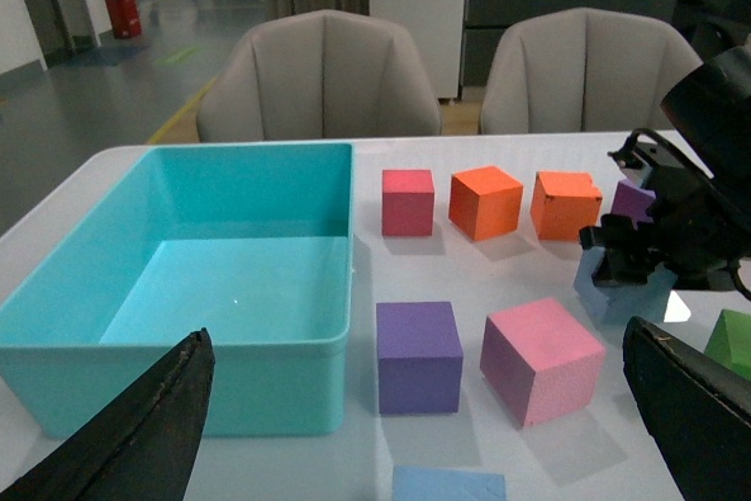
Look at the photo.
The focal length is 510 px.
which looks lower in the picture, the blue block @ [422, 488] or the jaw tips the blue block @ [422, 488]
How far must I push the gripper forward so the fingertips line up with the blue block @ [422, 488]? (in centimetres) 8.2
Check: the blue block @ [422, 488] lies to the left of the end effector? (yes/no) no
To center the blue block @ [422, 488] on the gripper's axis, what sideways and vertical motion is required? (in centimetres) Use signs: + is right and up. [2.5, -19.0]
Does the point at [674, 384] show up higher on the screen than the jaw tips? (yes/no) no
